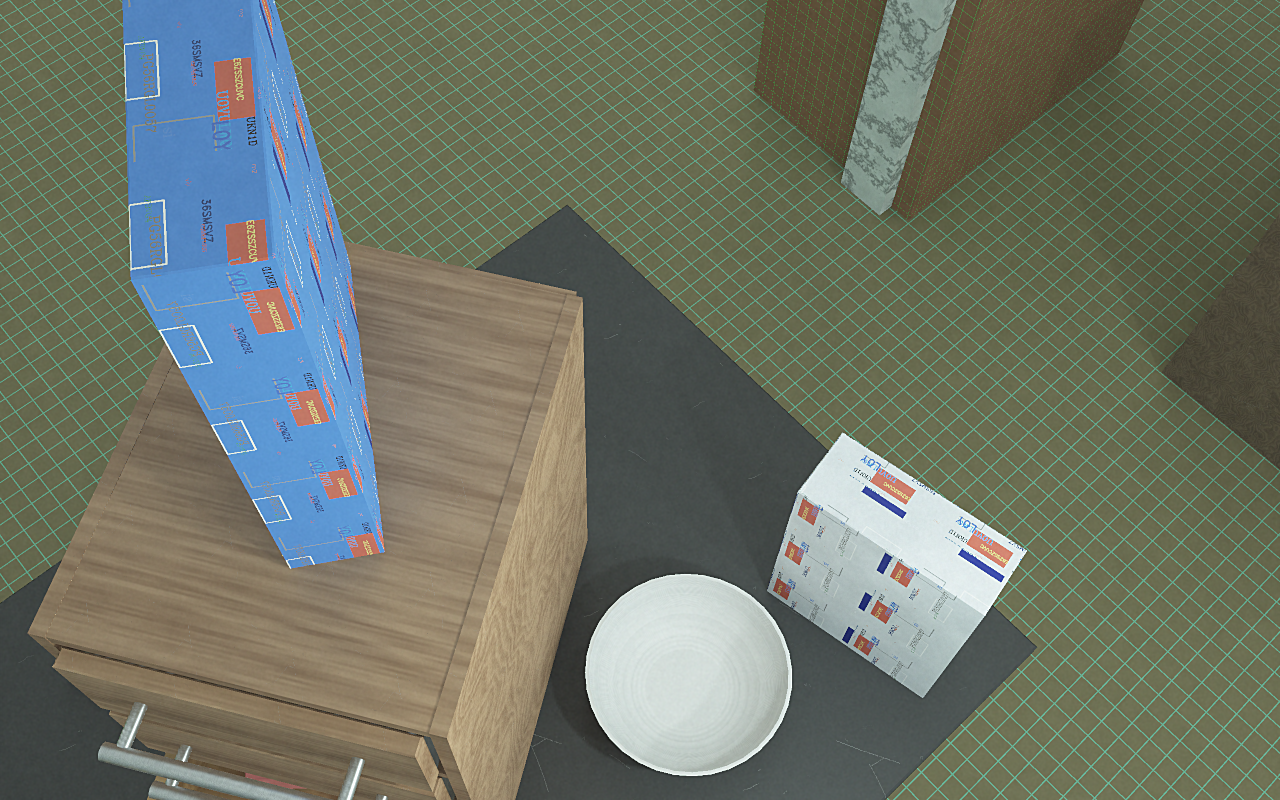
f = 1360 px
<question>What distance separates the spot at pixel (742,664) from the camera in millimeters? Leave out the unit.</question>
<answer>1141</answer>
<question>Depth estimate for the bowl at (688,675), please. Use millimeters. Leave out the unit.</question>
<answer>1141</answer>
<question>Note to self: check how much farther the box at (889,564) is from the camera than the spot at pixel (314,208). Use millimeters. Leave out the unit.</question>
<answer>305</answer>
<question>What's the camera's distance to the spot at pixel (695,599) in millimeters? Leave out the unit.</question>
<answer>1148</answer>
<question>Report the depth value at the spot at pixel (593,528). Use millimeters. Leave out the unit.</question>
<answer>1206</answer>
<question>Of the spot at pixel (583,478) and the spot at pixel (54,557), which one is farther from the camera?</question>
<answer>spot at pixel (54,557)</answer>
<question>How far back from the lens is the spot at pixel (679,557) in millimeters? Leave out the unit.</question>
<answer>1195</answer>
